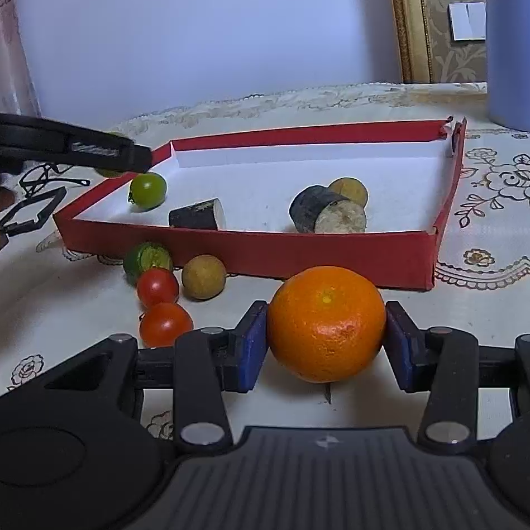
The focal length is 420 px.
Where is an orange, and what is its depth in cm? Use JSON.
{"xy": [329, 313], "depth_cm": 12.1}
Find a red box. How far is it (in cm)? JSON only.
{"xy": [387, 154], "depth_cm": 37.4}
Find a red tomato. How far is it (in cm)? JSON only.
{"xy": [158, 286], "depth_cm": 22.0}
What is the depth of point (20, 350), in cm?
20.2
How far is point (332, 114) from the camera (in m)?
0.572
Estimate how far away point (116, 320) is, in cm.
22.3
